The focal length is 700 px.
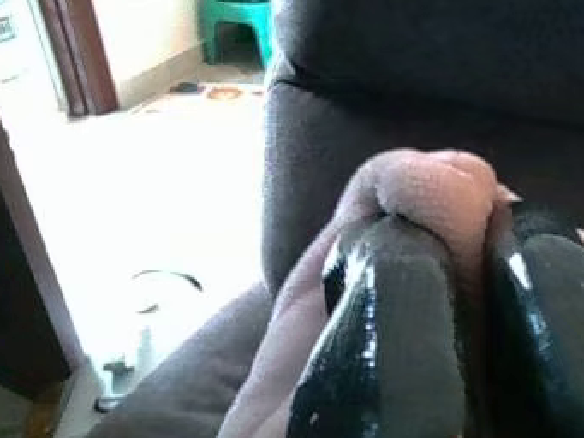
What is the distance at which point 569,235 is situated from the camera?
7.5cm

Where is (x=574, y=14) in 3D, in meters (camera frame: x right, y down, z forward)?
(0.164, -0.119, 0.382)

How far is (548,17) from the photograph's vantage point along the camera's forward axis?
0.389m

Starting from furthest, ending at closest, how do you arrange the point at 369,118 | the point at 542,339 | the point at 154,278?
the point at 154,278, the point at 369,118, the point at 542,339

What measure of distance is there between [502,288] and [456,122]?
0.401 meters

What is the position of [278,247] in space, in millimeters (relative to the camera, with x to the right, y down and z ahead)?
(-10, 22, 543)

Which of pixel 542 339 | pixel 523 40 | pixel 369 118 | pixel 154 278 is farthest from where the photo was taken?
pixel 154 278

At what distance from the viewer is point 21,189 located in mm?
1019

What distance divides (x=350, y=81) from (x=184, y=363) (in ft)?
0.813

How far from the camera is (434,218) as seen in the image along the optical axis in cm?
7.9

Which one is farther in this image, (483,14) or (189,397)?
(189,397)

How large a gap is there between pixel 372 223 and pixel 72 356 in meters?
1.155

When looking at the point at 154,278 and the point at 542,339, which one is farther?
the point at 154,278

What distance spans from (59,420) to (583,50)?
2.836 feet

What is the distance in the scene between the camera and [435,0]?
1.390 ft

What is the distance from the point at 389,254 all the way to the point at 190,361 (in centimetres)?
48.8

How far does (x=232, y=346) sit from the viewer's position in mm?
547

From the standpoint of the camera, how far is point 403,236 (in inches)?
3.02

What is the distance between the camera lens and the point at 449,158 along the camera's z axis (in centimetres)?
8.6

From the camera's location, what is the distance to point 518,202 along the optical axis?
8.5cm

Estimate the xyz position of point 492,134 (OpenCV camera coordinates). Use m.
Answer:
(0.133, -0.056, 0.444)
